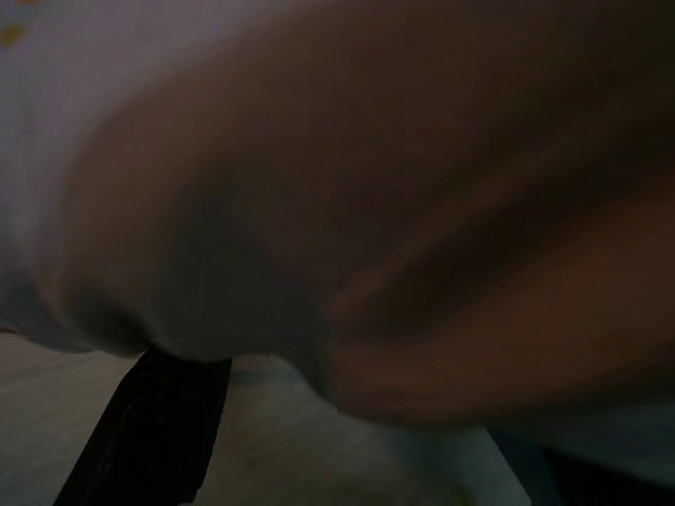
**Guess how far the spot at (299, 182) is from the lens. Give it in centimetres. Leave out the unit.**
8.1

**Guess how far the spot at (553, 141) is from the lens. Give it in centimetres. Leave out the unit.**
7.9

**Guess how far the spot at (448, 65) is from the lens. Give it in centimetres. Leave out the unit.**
7.7

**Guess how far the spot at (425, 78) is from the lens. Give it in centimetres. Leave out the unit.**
7.7

